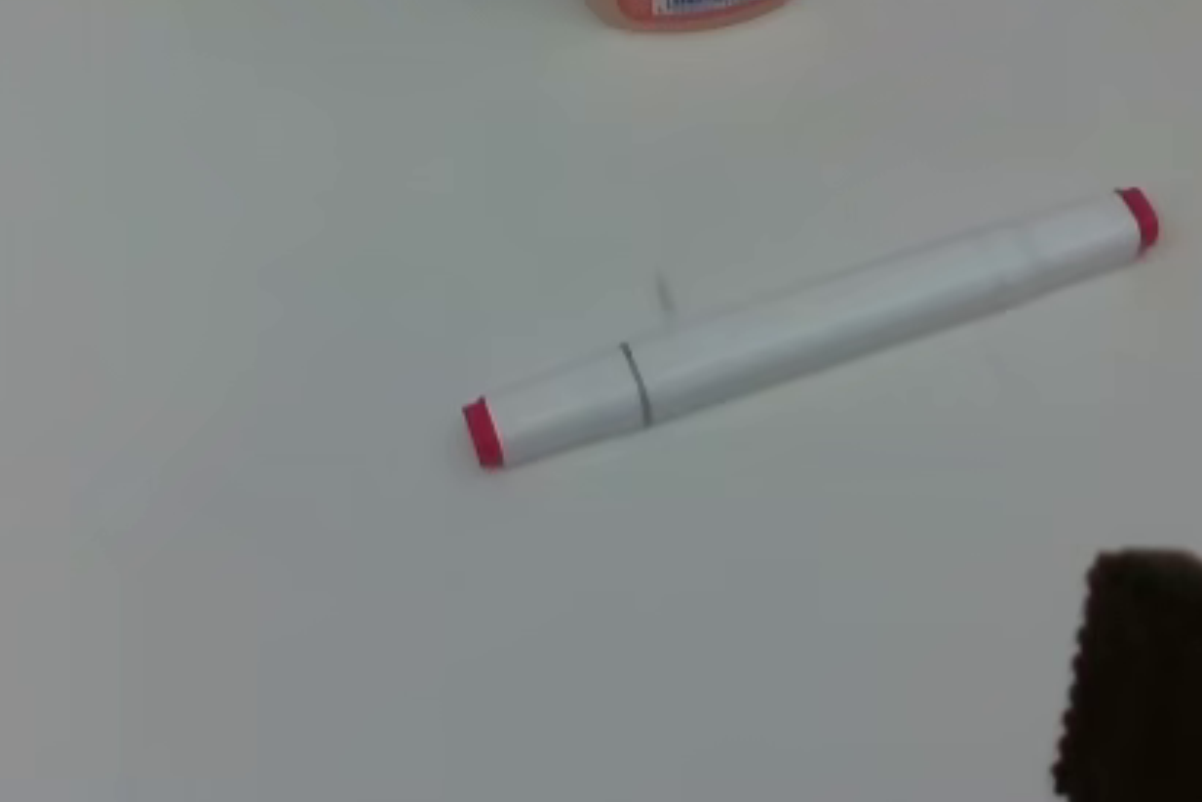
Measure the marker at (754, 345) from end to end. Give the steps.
True span ≈ 15.6 cm
Endpoints: (472, 439), (1155, 213)
Span in pixels = √((1155 - 472)² + (439 - 213)²) = 719 px
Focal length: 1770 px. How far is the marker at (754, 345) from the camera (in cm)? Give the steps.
Depth = focal length · true span / span in pixels = 1770 · 15.6 / 719 = 38.4 cm
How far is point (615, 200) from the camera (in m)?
0.419
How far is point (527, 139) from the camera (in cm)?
43.2
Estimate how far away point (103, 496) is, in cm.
38.9
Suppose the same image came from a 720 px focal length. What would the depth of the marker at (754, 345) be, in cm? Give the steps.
Depth = focal length · true span / span in pixels = 720 · 15.6 / 719 = 15.6 cm
